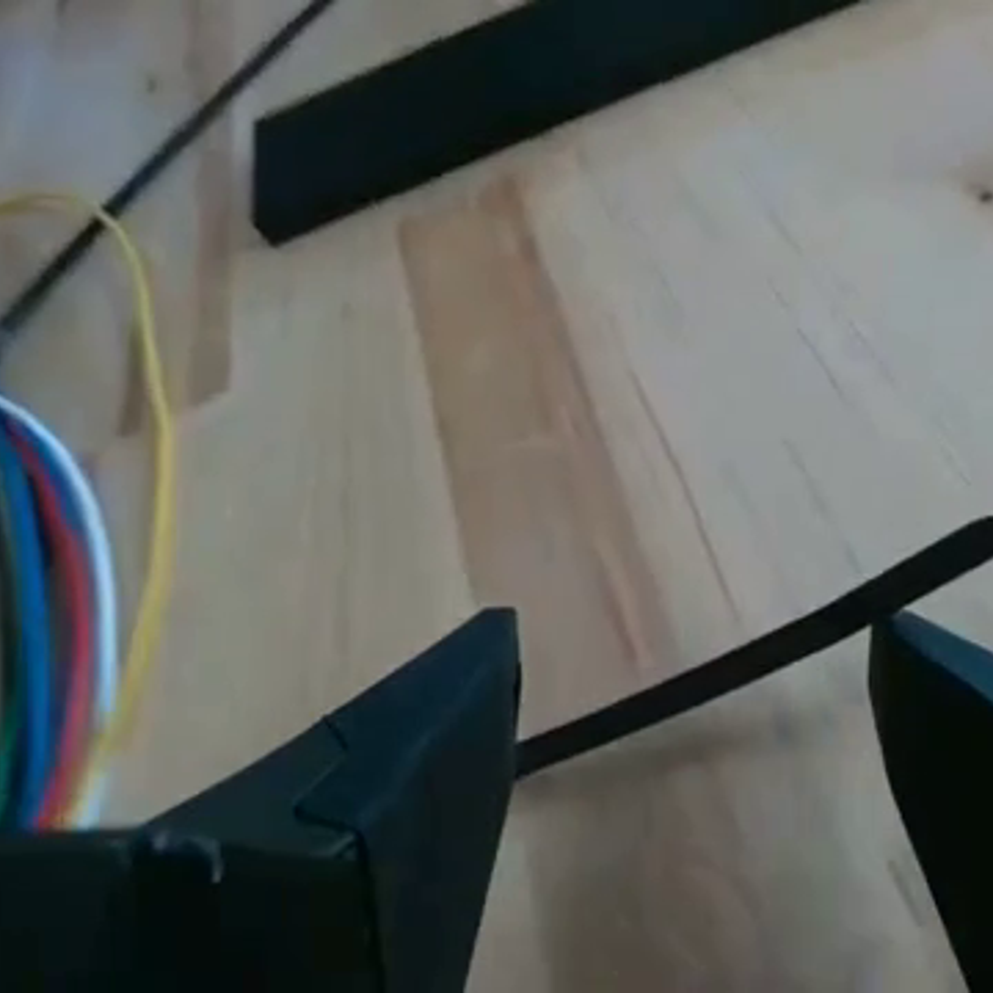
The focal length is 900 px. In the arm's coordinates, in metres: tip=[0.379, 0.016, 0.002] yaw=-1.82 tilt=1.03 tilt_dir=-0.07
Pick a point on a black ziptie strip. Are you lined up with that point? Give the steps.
Black ziptie strip: at (842, 622)
Spot straight below the gripper: (733, 709)
Error right in the image ~ 0.016 m
Error up in the image ~ 0.010 m
Image right, in the arm's axes = (cos(yaw), sin(yaw)) = (cos(-1.82), sin(-1.82)) = (-0.247, -0.969)
Image up, in the arm's axes = (-sin(yaw), cos(yaw)) = (0.969, -0.247)
Move = error right * image right + error up * image up = 0.016 * (-0.247, -0.969) + 0.010 * (0.969, -0.247) = (0.006, -0.018) m
New position = tip + move = (0.379, 0.016) + (0.006, -0.018) = (0.385, -0.002) m
Length of the move = sqrt(0.006**2 + (-0.018)**2) = 0.019 m
Lined up (within 0.02 m)? 0.019 < 0.02, so yes
